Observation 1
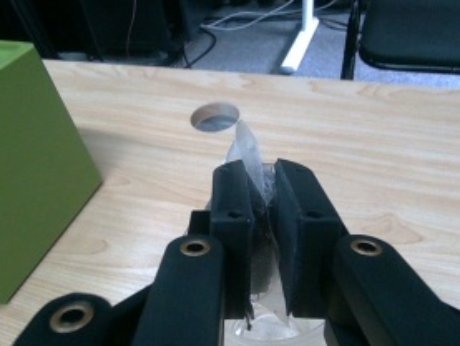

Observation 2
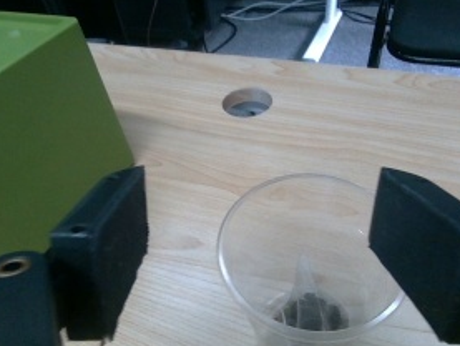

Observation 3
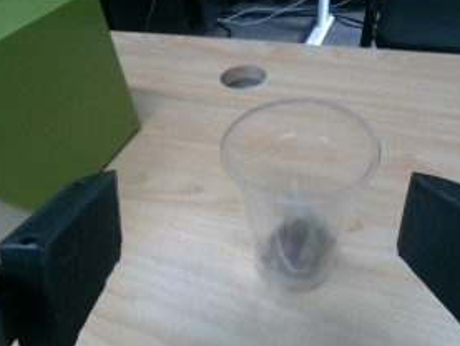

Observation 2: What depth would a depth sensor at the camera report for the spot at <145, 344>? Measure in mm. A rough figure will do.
207 mm
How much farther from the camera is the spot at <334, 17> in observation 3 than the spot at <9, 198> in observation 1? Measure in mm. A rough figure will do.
1581 mm
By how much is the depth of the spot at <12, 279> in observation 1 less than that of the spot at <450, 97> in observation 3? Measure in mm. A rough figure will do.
87 mm
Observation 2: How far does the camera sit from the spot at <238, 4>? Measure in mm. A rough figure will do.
2003 mm
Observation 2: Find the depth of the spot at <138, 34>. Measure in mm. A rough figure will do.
1521 mm
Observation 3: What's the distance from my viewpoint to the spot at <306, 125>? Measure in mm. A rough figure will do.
195 mm
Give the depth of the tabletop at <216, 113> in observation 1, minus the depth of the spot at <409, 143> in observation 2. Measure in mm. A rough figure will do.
89 mm
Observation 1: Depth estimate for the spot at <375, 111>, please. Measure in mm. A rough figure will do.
340 mm
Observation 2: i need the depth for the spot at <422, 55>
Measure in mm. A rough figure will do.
718 mm
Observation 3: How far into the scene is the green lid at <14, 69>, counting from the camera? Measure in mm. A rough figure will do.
212 mm
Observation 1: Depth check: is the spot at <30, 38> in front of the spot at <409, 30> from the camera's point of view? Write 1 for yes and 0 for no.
0
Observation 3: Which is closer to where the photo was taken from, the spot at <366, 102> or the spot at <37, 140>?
the spot at <37, 140>
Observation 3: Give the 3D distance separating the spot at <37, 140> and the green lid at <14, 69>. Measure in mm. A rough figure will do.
48 mm
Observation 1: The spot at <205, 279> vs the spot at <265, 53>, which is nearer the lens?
the spot at <205, 279>
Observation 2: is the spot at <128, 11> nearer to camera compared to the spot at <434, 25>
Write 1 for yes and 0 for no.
0
